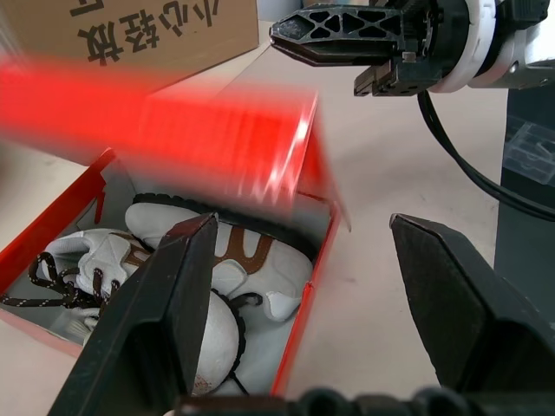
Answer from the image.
- The point at (20, 262) and the point at (164, 41): which one is nearer to the camera?
- The point at (20, 262)
- Estimate depth: the point at (123, 39).
- ~44.7 centimeters
- Which is nearer to the camera, would you say: the point at (402, 75) or the point at (270, 268)?
- The point at (402, 75)
